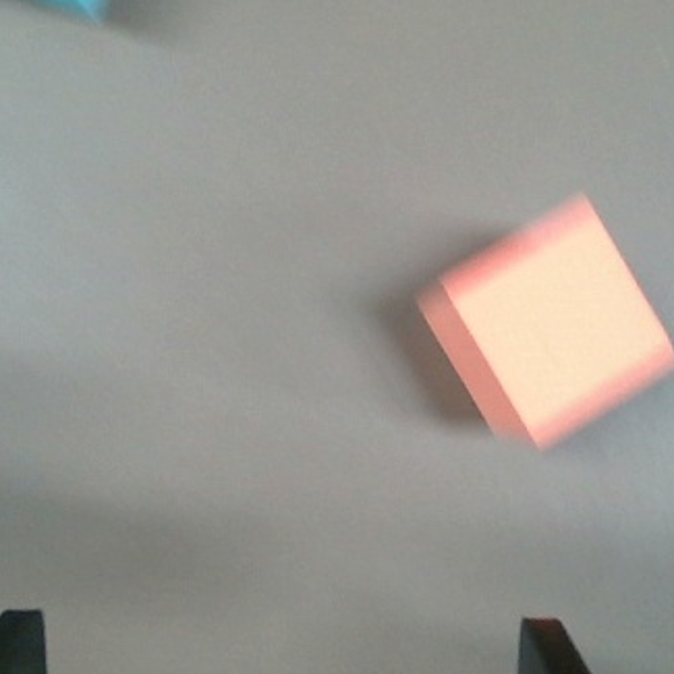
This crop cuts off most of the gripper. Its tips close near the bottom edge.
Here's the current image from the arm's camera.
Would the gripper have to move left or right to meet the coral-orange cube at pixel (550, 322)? right
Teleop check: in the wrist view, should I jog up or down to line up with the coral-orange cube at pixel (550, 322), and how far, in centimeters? 6 up
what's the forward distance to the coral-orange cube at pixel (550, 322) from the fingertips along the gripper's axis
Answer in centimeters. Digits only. 11
